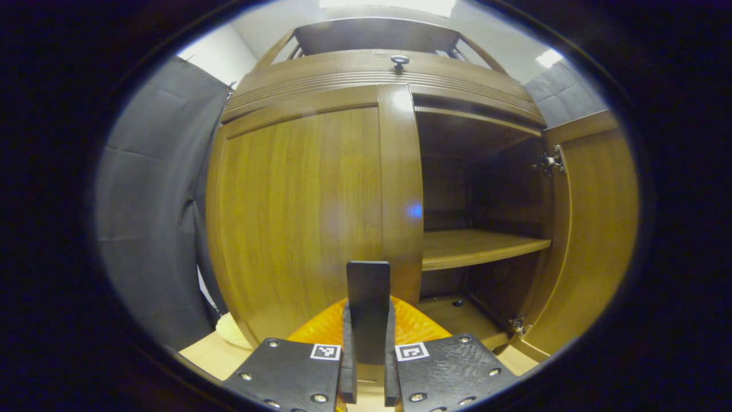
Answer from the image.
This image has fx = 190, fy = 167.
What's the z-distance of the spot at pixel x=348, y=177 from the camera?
about 14.8 centimetres
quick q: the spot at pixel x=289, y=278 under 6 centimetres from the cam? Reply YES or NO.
NO
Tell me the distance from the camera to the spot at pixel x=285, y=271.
about 14.3 centimetres
